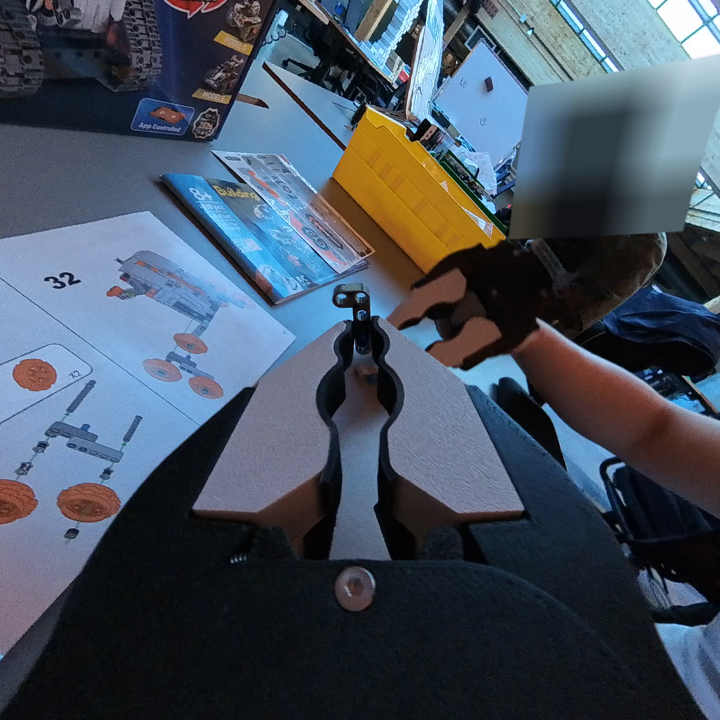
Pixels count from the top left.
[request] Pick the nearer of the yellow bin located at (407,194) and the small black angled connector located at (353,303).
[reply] The small black angled connector
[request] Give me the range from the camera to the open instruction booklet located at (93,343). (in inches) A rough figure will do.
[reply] About 6 inches
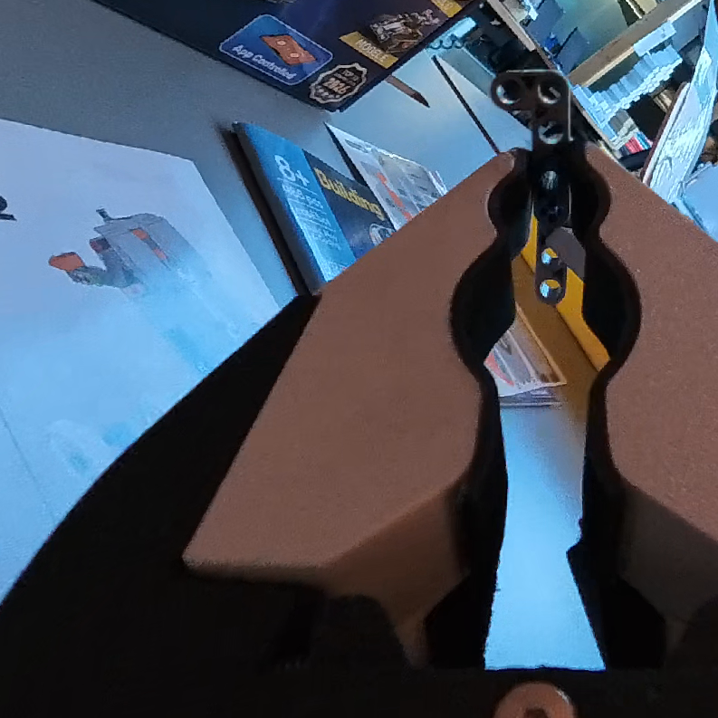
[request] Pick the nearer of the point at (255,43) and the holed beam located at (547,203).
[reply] The holed beam located at (547,203)
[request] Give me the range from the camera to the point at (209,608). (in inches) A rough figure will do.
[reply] About 3 inches
